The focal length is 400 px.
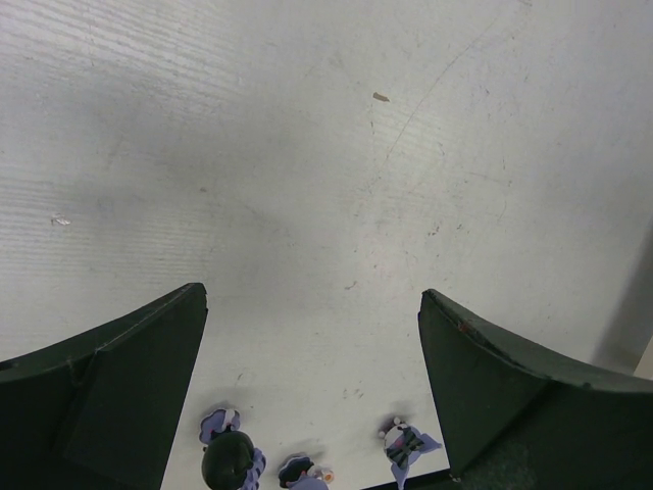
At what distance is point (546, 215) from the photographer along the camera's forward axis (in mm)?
365

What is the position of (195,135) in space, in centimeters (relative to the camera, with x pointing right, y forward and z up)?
(-6.9, 21.4, 6.1)

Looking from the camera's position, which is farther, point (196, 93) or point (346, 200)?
point (346, 200)

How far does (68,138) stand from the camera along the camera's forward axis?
0.19 m

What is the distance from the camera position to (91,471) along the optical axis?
0.258 ft

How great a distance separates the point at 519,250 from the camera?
14.40 inches

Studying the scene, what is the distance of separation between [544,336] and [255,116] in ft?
1.28

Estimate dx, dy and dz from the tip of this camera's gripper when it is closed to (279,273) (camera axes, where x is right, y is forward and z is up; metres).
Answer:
(-0.025, 0.116, 0.002)

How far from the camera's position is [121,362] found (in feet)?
0.29

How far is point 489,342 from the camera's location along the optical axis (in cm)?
9.2

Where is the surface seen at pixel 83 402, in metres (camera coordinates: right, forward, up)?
(-0.045, 0.075, -0.029)

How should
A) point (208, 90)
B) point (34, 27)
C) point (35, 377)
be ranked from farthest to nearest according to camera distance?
point (208, 90) > point (34, 27) > point (35, 377)

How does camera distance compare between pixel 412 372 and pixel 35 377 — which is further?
pixel 412 372

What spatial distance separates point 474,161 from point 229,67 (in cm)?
19.3

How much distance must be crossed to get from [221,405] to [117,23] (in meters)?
0.24

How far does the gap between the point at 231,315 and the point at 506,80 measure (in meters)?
0.26

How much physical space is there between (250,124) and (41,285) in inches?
5.49

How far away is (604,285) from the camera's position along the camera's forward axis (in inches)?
17.89

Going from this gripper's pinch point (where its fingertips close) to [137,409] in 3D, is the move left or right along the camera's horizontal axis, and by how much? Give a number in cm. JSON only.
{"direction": "left", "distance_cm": 4.0}

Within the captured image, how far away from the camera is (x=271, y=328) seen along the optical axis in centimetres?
27.8

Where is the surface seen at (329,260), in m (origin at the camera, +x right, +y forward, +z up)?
(0.003, 0.279, -0.008)

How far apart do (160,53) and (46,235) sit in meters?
0.11

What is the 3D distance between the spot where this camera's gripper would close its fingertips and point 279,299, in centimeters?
12.7

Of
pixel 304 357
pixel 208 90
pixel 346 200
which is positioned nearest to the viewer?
pixel 208 90

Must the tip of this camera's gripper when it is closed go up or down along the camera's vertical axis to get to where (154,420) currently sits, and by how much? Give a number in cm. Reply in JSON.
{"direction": "down", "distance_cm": 2.8}

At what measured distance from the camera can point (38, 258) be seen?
20.2 centimetres

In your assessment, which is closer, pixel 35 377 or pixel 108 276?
pixel 35 377
